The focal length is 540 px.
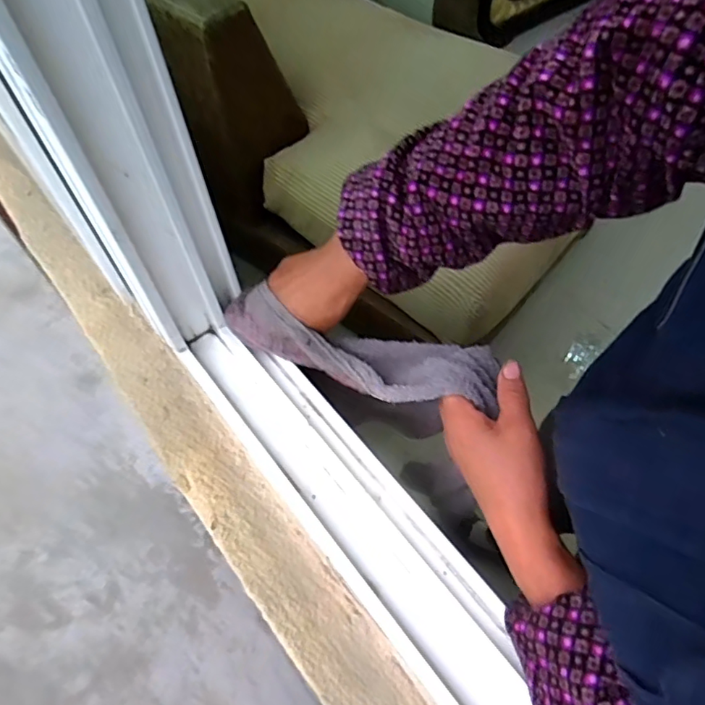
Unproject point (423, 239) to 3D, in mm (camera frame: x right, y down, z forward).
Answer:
(46, -73, 348)

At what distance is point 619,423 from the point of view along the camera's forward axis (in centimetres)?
22.5

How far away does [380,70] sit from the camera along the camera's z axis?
1477 mm

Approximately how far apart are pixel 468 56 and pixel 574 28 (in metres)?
1.37

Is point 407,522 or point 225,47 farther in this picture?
point 225,47

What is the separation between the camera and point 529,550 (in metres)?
0.33

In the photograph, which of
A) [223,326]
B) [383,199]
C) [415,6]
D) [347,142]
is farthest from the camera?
[415,6]

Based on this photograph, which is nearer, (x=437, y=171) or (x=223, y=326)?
(x=437, y=171)

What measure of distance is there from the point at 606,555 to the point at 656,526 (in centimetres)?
2.9

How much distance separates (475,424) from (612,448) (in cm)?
13.7

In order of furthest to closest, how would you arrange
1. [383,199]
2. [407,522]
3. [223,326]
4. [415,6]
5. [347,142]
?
1. [415,6]
2. [347,142]
3. [223,326]
4. [407,522]
5. [383,199]

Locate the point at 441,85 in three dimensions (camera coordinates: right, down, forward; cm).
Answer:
(23.9, -71.2, 144.1)

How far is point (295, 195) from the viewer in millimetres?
1312

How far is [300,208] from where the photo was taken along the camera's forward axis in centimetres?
133.7

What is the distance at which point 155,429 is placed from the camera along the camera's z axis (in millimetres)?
500

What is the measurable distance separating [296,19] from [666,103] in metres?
1.60

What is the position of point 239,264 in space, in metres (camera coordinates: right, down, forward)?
(-0.357, -0.278, 1.726)

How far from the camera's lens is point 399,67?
4.832ft

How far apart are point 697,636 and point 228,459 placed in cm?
38.0

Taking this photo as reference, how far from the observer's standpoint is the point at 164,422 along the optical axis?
50.4 cm

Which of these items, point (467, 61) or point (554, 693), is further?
point (467, 61)

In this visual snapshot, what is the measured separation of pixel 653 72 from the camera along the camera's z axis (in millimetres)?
231

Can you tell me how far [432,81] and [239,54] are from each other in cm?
53.7
